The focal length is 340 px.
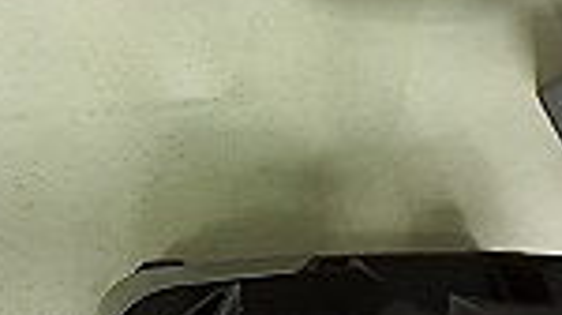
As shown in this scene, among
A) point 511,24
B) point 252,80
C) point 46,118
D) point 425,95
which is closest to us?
point 46,118

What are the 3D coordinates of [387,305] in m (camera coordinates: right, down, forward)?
(0.087, 0.121, 0.275)

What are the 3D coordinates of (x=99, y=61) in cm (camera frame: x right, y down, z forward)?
(-31.5, -16.6, 59.8)

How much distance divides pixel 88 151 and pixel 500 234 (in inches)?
32.00

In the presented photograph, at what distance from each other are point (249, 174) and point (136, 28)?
347mm

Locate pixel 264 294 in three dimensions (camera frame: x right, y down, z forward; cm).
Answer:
(-1.3, 10.9, 27.0)

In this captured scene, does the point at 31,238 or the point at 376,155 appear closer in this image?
the point at 31,238

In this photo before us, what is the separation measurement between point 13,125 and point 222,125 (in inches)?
12.45

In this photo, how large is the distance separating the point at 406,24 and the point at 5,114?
864 millimetres

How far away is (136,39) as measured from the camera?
0.633 meters

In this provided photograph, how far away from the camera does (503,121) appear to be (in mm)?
855

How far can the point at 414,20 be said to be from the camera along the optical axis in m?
0.886

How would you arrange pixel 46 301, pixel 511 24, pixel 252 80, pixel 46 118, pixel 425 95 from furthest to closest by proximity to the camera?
1. pixel 511 24
2. pixel 425 95
3. pixel 252 80
4. pixel 46 118
5. pixel 46 301

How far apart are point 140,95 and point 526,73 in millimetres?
1014

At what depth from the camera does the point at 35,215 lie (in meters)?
0.494

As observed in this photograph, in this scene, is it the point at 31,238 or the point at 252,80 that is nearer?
the point at 31,238

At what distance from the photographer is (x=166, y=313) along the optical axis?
24.1cm

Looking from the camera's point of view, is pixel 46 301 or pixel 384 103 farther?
pixel 384 103

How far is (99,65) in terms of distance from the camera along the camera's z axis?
595mm

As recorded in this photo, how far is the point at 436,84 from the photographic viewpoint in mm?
830

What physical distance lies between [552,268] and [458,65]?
65.4 centimetres

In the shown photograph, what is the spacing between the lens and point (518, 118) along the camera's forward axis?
2.878ft

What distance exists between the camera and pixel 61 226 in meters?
0.498
